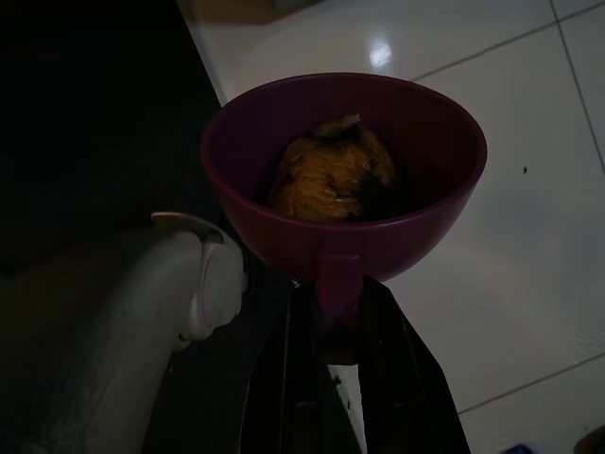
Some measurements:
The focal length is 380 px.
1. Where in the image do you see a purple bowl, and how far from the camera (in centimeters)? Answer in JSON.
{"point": [416, 217], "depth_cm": 9.3}
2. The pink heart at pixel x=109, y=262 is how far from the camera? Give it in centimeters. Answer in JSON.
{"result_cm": null}
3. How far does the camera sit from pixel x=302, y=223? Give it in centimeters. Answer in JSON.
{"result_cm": 9.3}
